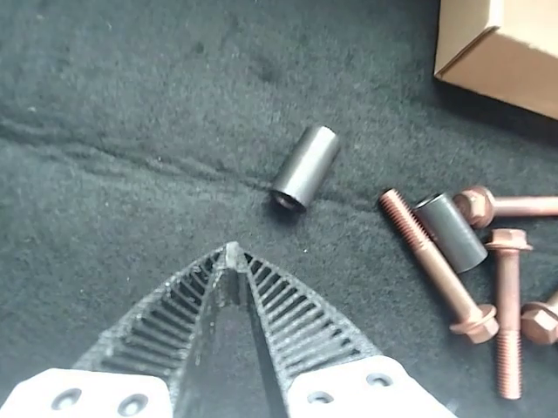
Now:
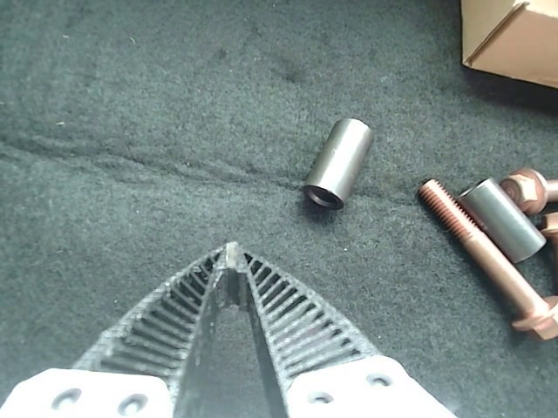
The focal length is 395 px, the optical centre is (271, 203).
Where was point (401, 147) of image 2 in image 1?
[367, 155]
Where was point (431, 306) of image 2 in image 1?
[378, 308]
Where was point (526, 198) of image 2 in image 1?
[474, 213]
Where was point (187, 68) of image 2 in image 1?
[164, 60]
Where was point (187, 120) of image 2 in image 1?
[160, 114]
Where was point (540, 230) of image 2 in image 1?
[485, 244]
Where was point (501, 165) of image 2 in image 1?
[458, 178]
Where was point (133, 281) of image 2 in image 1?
[100, 273]
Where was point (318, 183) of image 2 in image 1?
[285, 187]
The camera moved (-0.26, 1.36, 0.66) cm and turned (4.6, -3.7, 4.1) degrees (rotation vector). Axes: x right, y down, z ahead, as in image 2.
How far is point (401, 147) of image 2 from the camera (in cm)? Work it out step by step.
Match in image 1: (367, 155)
Lens distortion: small
Corrected for the turn = (367, 155) rotated by (-4.6, 3.7, -4.1) degrees = (391, 179)
Disparity in y = 179 - 147 = 32 px
Pixels from centre = 179 - 203 = -24 px
Depth = (focal length * move down - pixels from centre * move ahead) / disparity = (395 * 1.36 - (-24) * 0.66) / 32 = (537.2 - (-15.84)) / 32 = 553.04 / 32 = 17.3 cm
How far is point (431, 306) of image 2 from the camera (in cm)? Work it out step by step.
Match in image 1: (378, 308)
Lens distortion: small
Corrected for the turn = (378, 308) rotated by (-4.6, 3.7, -4.1) degrees = (418, 336)
Disparity in y = 336 - 306 = 30 px
Pixels from centre = 336 - 203 = 133 px
Depth = (focal length * move down - pixels from centre * move ahead) / disparity = (395 * 1.36 - 133 * 0.66) / 30 = (537.2 - 87.78) / 30 = 449.42 / 30 = 15.0 cm
